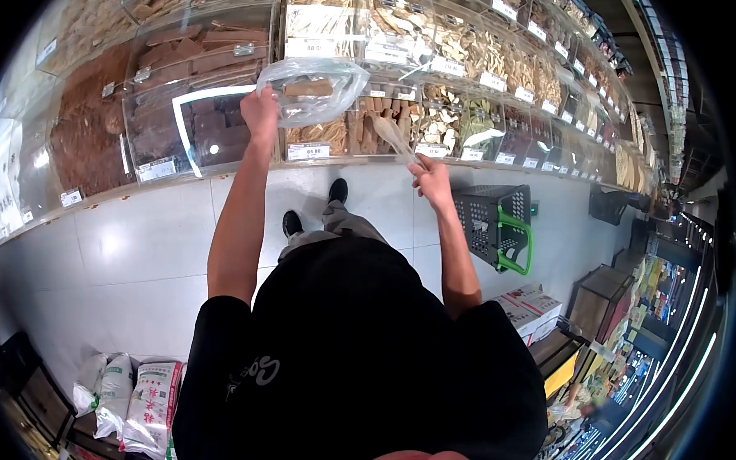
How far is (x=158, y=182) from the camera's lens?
90.5 centimetres

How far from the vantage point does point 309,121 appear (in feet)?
1.473

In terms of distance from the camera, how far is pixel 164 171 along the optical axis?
16.13 inches

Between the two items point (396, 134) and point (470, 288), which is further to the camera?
point (396, 134)

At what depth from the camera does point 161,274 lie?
108.6 cm

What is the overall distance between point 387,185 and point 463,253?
1.039m

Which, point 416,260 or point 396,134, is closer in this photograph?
point 396,134

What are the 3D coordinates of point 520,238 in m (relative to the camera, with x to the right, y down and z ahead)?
(0.975, 0.040, 1.403)

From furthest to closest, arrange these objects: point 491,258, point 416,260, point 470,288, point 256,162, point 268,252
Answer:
point 416,260 → point 268,252 → point 491,258 → point 470,288 → point 256,162

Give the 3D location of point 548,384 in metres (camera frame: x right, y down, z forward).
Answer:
(1.637, 1.307, 1.477)

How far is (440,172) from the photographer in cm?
47.5

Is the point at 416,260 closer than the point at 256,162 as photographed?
No

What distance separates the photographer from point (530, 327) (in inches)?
63.69

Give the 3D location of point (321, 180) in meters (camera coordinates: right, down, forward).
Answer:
(-0.249, -0.275, 1.347)

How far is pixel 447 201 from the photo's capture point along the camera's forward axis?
45.7cm

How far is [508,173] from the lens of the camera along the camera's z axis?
66.54 inches

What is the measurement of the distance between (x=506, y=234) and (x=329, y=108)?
4.471 feet

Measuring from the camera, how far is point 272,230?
1.336 m

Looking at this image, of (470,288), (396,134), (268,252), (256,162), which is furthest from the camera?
(268,252)

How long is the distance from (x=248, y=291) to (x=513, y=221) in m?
1.040

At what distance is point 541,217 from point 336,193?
2031mm

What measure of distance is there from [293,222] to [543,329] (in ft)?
7.282

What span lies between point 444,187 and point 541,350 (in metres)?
2.109
